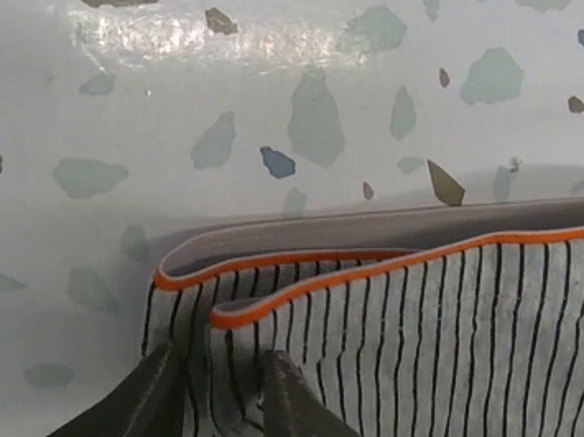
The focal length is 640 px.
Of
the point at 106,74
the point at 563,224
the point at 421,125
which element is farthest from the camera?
the point at 563,224

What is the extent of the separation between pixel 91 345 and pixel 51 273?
0.072 feet

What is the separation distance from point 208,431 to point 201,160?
0.072 metres

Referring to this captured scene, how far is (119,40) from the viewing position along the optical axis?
5.86 inches

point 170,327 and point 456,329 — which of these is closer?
point 170,327

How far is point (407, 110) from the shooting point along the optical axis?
0.182 meters

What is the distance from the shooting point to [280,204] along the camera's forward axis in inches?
6.83

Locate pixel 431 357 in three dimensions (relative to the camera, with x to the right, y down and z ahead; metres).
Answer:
(0.040, 0.040, 0.185)

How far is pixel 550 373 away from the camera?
0.669 ft

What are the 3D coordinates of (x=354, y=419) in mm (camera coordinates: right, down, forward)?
(18, 59, 186)

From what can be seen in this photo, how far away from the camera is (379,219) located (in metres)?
0.185

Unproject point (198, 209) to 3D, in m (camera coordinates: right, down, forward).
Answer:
(-0.024, -0.002, 0.165)

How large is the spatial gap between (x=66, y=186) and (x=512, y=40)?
0.431 feet

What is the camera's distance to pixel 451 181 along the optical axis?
7.62 inches

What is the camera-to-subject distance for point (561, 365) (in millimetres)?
204

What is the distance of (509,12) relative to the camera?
0.189m

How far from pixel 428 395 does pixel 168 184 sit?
98 millimetres

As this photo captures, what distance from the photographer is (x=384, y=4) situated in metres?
0.173

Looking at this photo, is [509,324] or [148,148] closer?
[148,148]

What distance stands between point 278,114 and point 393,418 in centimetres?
9.6

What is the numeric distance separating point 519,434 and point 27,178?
0.169 m

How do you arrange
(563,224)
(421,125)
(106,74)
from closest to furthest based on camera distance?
1. (106,74)
2. (421,125)
3. (563,224)
